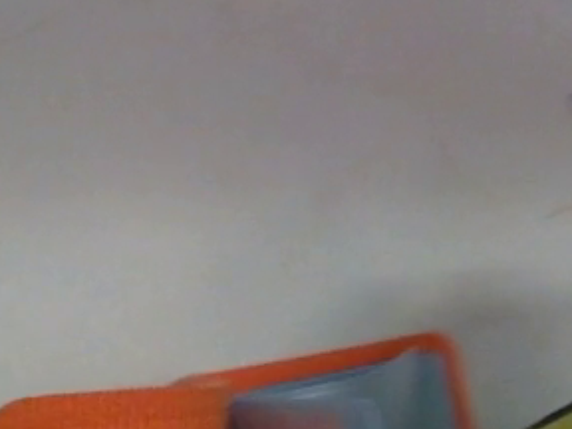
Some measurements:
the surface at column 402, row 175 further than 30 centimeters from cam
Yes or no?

no

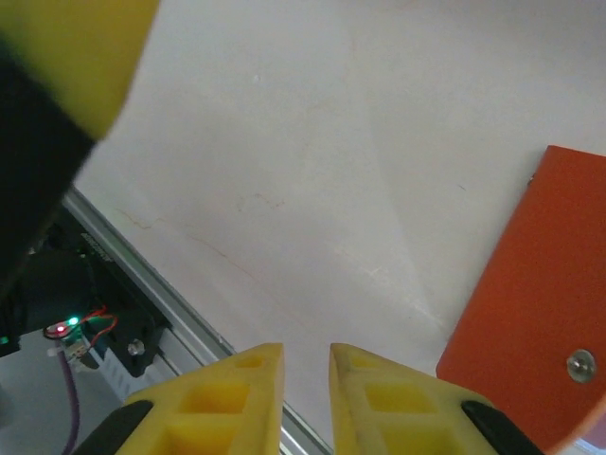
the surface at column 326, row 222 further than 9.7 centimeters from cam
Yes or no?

yes

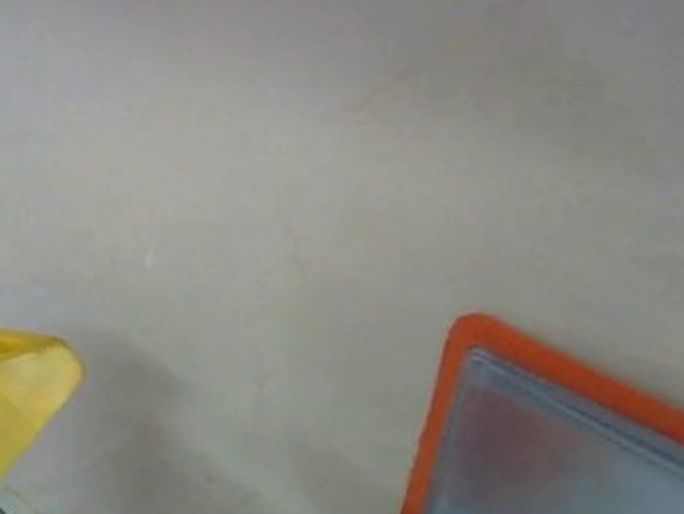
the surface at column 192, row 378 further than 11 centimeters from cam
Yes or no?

yes

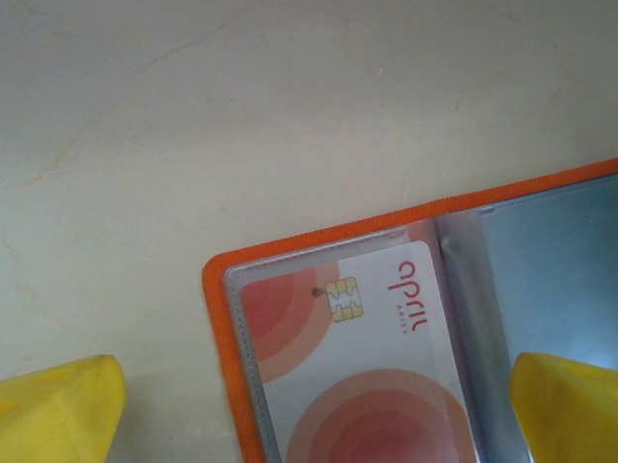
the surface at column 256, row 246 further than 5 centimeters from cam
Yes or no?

yes

